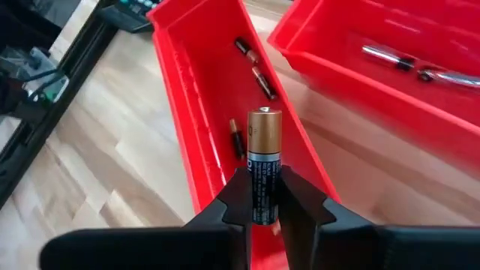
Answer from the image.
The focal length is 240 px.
best vertical move in the frame to get away from the black-and-copper battery @ x=264, y=164: down
Sliding the black-and-copper battery @ x=264, y=164 over to the copper-topped battery @ x=264, y=117 would move it in the image in this vertical direction: up.
